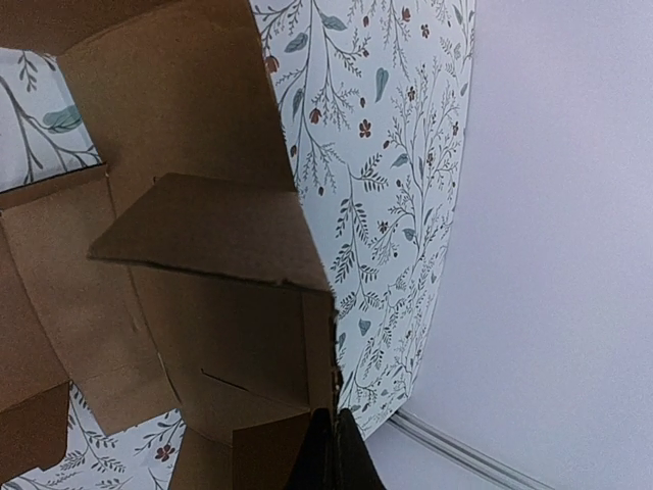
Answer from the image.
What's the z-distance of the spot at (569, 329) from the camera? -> Approx. 39 centimeters.
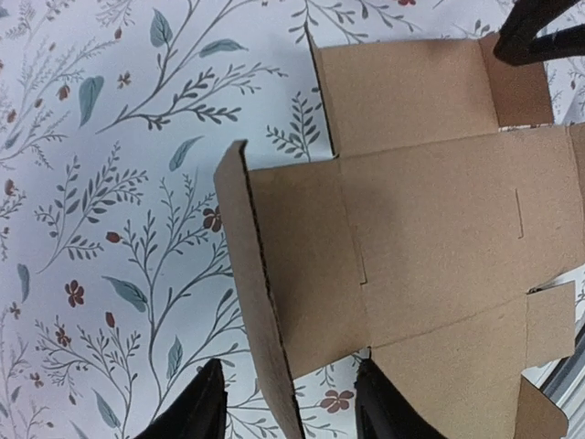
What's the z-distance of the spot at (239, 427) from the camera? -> Approx. 16 centimeters.
